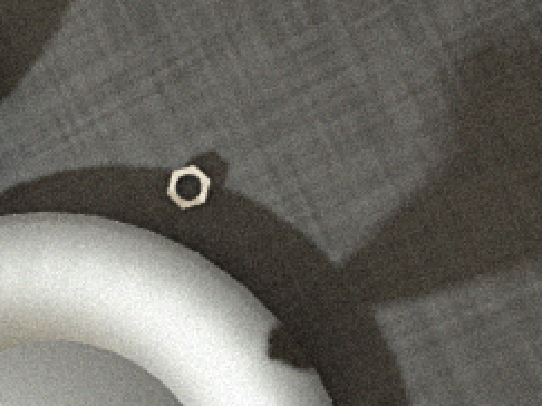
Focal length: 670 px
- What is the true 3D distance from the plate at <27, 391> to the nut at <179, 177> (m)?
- 0.068 meters
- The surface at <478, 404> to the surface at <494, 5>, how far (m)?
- 0.094 meters
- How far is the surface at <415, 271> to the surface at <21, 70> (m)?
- 0.114 meters
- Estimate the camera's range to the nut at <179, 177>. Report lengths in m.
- 0.166 meters
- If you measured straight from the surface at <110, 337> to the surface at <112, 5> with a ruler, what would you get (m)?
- 0.087 meters
